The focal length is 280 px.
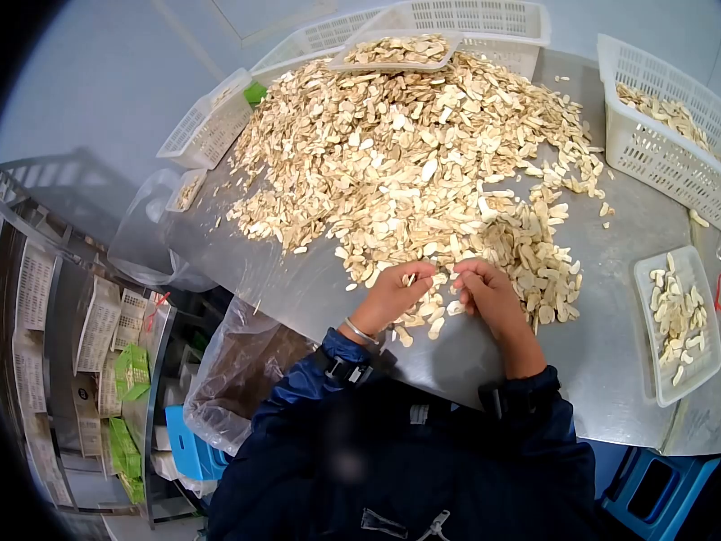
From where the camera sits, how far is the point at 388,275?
1.314 ft

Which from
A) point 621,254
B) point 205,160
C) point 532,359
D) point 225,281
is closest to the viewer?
point 532,359

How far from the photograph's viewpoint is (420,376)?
16.60 inches

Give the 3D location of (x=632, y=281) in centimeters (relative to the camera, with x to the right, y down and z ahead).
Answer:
(47.3, 2.3, 30.6)

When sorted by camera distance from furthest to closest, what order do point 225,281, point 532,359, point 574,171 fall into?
point 225,281
point 574,171
point 532,359

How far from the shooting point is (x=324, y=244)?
0.587 metres

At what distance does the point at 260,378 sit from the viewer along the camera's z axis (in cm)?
93.9

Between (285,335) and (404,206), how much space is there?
0.771 meters

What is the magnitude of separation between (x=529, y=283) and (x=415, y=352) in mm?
221

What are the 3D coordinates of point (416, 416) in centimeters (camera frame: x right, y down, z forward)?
(8.8, 25.0, 41.7)

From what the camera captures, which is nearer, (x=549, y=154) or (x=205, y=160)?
(x=549, y=154)

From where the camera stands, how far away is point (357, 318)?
15.05 inches

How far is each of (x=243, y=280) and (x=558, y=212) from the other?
724 millimetres

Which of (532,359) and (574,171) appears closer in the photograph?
(532,359)

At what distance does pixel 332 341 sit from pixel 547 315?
0.332 meters

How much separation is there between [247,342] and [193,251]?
1.249 ft

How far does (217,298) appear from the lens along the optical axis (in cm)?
196.8

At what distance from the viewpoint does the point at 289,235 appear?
0.621m

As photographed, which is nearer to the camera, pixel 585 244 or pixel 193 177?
pixel 585 244

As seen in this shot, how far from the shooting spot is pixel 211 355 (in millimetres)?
706

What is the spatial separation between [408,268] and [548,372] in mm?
251

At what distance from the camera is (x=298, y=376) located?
39.0cm

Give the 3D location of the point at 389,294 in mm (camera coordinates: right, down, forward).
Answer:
(39, 34, 380)
